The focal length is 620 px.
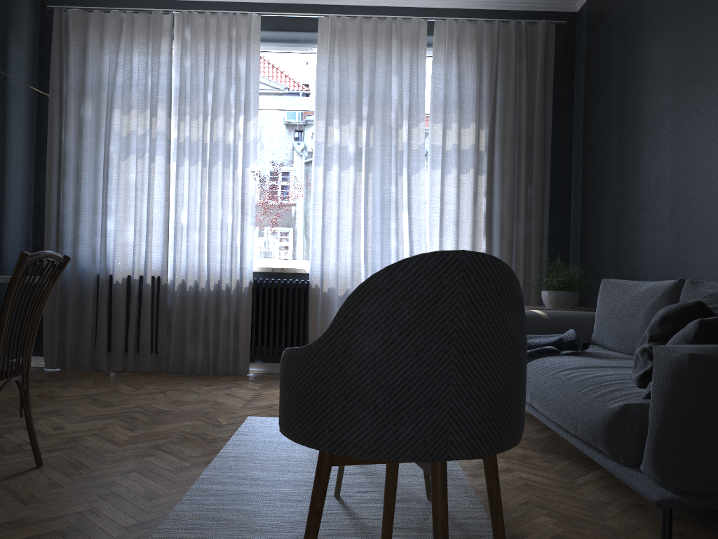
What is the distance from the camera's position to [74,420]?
3149 millimetres

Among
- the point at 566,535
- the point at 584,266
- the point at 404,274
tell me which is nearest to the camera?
the point at 404,274

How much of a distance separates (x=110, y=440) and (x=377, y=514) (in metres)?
1.42

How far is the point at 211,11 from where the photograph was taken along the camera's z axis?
15.6 ft

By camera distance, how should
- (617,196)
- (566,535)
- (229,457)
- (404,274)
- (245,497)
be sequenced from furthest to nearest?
(617,196)
(229,457)
(245,497)
(566,535)
(404,274)

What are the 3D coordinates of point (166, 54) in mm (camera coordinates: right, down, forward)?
(-1489, -1740, 4811)

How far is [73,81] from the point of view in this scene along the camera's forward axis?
4.77 meters

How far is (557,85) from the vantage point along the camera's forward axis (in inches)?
196

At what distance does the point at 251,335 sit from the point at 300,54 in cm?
235

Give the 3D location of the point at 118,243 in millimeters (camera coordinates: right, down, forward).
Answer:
(-1843, -277, 4757)

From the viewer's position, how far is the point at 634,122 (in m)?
3.88

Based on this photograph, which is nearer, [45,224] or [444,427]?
[444,427]

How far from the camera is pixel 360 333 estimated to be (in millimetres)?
1337

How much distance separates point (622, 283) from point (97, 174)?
382cm

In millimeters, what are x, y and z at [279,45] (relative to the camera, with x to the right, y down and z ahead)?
(-660, -1940, 5155)

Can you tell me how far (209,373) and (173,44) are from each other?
271cm

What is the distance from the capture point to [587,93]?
15.4ft

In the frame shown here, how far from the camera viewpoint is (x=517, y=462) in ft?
8.55

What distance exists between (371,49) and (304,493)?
11.9 feet

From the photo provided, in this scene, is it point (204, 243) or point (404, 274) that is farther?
point (204, 243)

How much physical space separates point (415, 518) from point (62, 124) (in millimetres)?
4212

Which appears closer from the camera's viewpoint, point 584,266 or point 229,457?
point 229,457

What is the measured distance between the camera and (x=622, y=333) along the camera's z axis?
3015 mm
